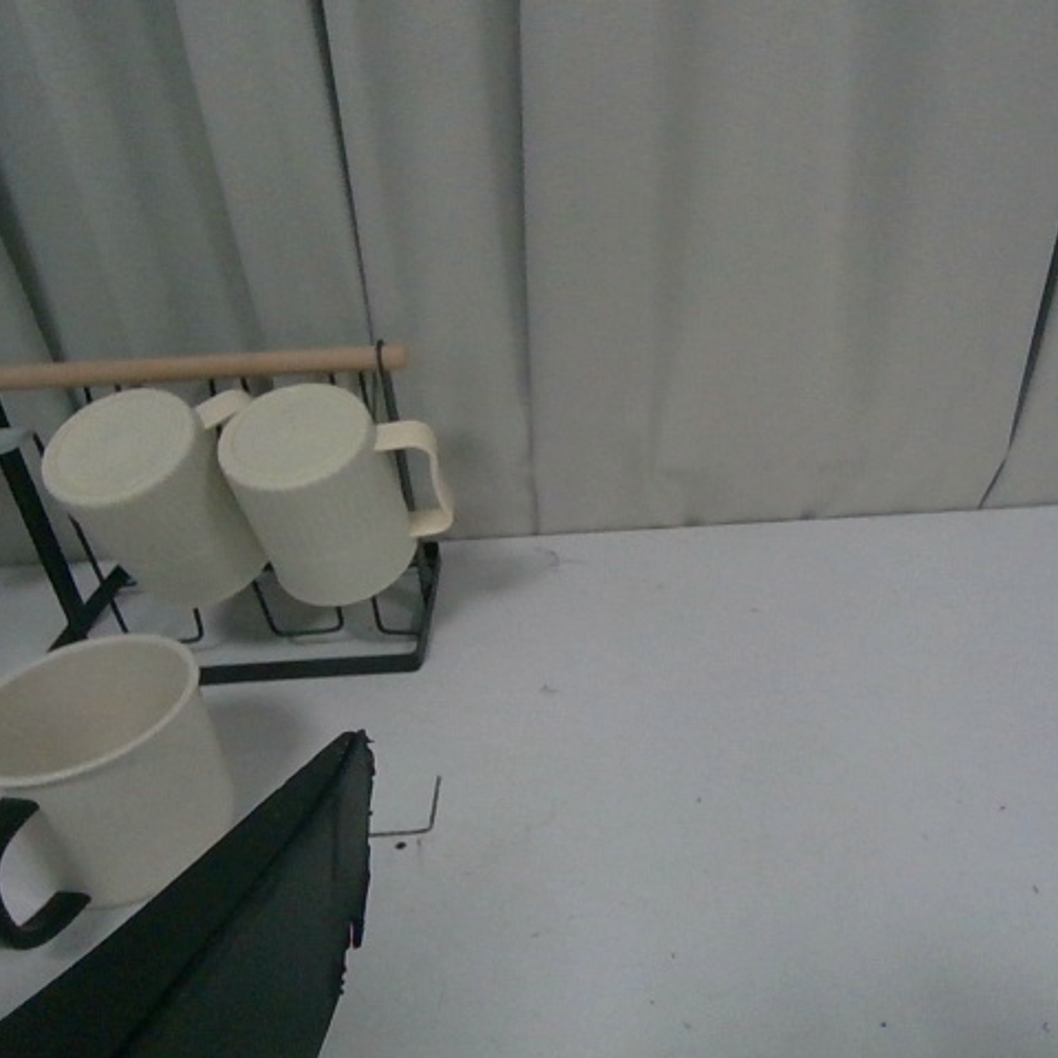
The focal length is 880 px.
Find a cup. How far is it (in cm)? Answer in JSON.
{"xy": [80, 787], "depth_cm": 33.1}
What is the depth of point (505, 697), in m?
0.497
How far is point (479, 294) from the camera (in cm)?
52.6
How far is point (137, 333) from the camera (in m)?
0.518
